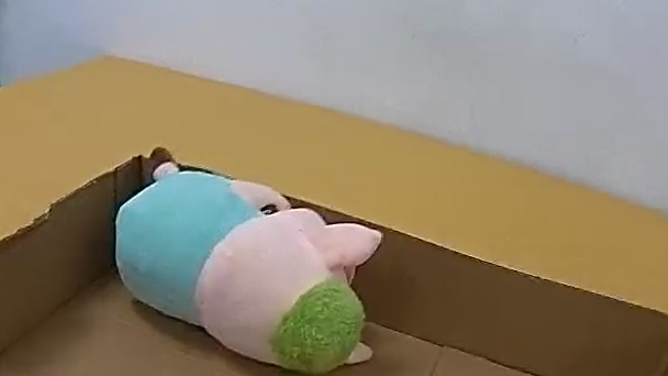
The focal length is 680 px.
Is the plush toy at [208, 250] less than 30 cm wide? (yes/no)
yes
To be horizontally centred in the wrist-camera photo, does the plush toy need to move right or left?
right
